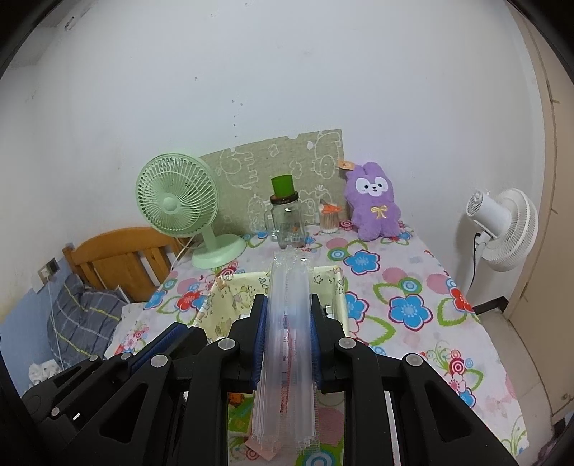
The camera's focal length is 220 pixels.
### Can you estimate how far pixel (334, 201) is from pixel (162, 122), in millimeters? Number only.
620

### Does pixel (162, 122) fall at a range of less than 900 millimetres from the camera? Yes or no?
yes

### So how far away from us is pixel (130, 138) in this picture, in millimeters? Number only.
574

